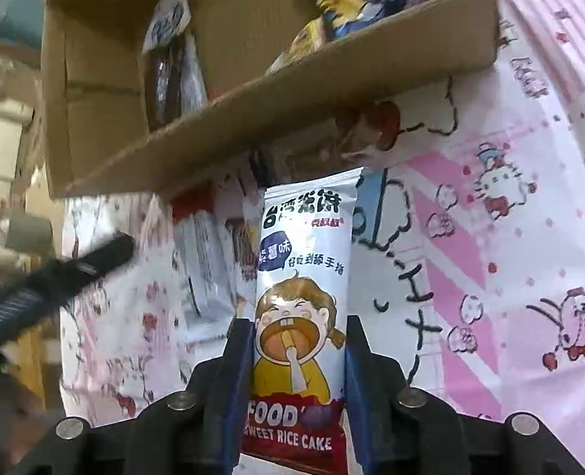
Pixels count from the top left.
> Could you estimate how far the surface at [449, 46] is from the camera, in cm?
13.7 cm
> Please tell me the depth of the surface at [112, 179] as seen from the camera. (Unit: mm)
221 mm
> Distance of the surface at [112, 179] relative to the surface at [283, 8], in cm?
16.3 cm
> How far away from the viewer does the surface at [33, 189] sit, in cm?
185.0 cm
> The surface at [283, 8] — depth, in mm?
227 mm
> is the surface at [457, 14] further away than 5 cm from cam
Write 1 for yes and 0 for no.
1
